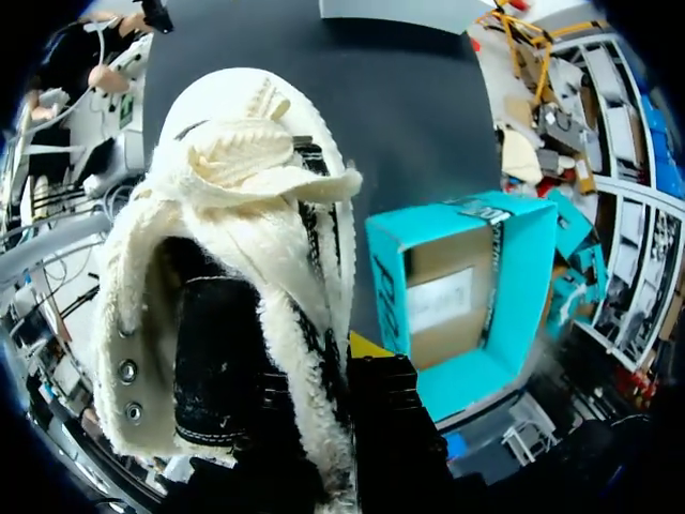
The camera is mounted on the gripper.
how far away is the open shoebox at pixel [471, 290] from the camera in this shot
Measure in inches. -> 16.9
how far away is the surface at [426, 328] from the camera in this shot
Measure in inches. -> 17.5
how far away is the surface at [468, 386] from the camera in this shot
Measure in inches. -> 15.4
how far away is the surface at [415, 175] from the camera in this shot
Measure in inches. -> 13.7
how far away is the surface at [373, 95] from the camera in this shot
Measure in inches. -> 11.8
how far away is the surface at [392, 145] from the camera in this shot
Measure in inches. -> 13.0
